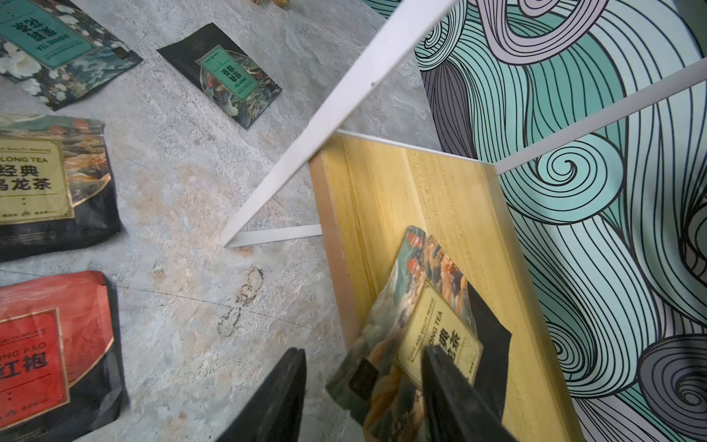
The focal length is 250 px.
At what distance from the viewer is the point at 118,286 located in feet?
0.551

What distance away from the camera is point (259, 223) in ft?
0.785

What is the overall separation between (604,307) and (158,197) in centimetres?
59.3

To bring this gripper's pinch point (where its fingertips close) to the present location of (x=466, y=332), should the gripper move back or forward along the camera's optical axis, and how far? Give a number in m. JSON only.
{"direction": "forward", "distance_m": 0.030}

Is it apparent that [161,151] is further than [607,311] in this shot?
No

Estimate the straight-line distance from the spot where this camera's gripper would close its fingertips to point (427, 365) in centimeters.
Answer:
2.5

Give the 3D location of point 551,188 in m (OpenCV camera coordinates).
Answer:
(0.330, -0.047, 0.427)

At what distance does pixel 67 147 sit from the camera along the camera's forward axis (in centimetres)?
16.7

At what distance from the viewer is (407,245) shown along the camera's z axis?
11.5 centimetres

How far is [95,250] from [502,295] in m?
0.277

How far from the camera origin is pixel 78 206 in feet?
0.539

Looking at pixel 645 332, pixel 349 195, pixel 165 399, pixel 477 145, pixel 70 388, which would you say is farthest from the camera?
pixel 477 145

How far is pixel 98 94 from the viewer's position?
0.609 ft

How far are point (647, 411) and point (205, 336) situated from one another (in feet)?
1.949

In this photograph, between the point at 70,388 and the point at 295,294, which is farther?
the point at 295,294

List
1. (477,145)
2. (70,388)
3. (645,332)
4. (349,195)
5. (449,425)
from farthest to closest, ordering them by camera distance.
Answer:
1. (477,145)
2. (645,332)
3. (70,388)
4. (349,195)
5. (449,425)

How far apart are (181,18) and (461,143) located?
0.489m

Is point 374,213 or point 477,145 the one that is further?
point 477,145

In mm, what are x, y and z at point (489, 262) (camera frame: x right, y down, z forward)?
(90, 29, 172)

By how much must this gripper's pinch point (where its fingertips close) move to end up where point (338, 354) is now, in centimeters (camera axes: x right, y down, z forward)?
(-2.3, 8.2, 16.3)

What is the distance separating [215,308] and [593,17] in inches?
24.53

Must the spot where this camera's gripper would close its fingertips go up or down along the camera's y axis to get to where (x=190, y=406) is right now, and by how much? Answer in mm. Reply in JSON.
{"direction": "down", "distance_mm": 75}

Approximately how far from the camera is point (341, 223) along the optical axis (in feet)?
0.316

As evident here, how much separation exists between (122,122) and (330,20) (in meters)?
0.323

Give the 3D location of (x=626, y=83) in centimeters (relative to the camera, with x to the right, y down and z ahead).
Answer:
(38.7, -18.3, 35.9)

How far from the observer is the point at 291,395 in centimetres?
7.8

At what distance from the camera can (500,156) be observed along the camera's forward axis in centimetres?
48.1
